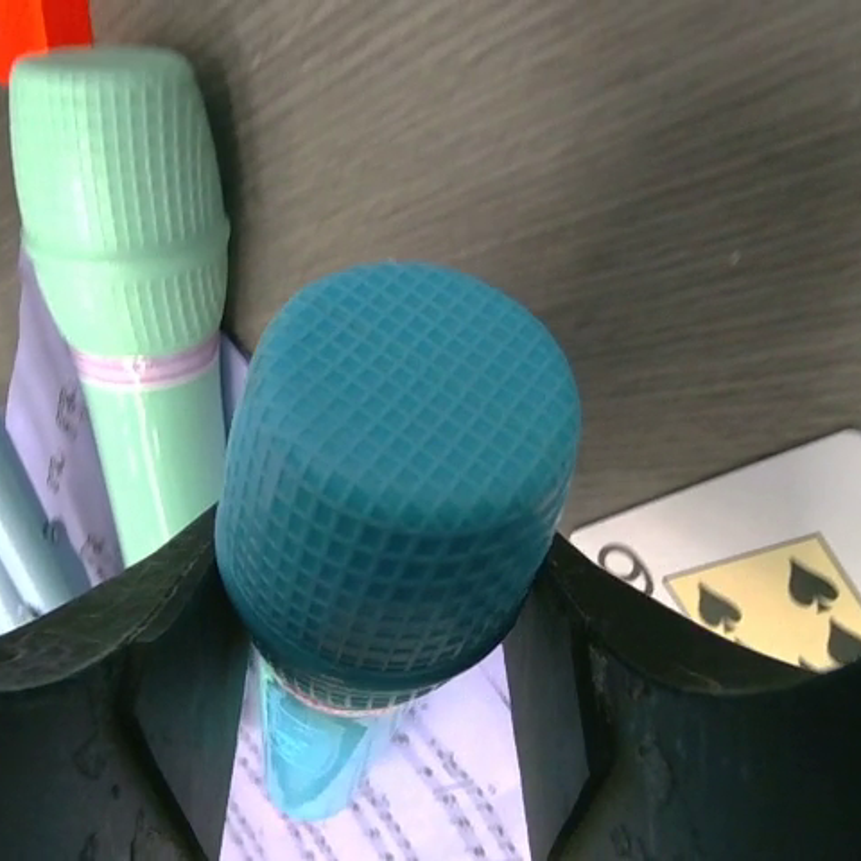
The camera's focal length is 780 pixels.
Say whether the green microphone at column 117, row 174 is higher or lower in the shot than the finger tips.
higher
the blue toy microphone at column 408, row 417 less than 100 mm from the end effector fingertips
yes
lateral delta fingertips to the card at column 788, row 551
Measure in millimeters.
right: 74 mm
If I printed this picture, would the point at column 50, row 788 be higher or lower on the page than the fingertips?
lower
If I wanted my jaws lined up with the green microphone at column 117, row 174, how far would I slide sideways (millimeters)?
left: 52 mm
